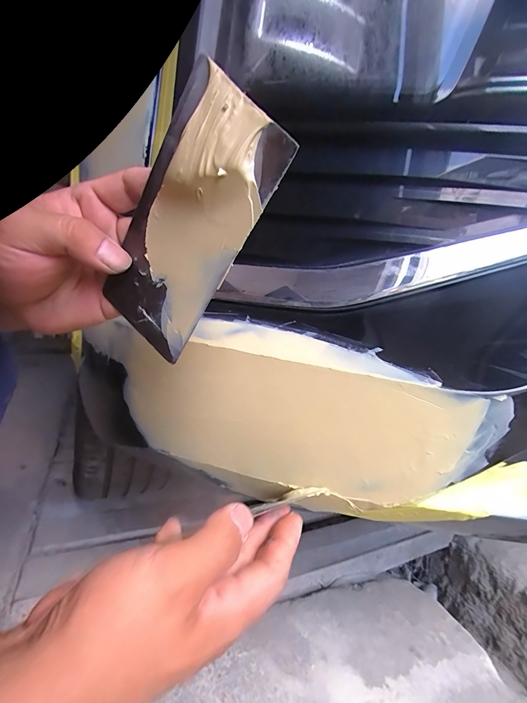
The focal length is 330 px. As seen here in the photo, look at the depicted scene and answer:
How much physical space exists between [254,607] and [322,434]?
0.350 ft

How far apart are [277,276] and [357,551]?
0.64 meters

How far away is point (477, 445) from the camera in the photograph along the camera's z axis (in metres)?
0.20

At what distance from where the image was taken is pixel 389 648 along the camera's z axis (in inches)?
18.70

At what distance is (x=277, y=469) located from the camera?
245 mm

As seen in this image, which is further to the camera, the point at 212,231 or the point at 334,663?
the point at 334,663

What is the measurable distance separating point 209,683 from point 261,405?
40.3cm

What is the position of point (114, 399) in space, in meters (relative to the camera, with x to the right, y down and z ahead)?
(-0.216, 0.070, 0.476)

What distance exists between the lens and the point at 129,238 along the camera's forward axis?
7.72 inches

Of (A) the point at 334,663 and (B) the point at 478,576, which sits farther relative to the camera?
(B) the point at 478,576

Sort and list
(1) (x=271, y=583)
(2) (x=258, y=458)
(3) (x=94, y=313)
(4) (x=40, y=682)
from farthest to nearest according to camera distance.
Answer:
(2) (x=258, y=458) > (3) (x=94, y=313) > (1) (x=271, y=583) > (4) (x=40, y=682)

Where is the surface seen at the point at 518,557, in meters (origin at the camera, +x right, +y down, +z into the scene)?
(0.569, 0.461, 0.734)

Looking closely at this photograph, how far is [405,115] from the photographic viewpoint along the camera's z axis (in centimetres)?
26.0

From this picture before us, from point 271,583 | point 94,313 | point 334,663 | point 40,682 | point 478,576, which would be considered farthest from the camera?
point 478,576

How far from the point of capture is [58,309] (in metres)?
0.21

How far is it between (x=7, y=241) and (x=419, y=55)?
326 mm

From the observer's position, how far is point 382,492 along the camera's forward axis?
0.722ft

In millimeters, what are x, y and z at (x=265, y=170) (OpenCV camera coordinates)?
(1, -83, 153)

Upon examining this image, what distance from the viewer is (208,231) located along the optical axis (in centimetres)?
16.9

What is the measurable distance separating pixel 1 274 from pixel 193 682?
0.50 m

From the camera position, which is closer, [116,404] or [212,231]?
[212,231]

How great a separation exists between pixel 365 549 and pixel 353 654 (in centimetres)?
23.5

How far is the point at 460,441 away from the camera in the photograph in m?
0.20
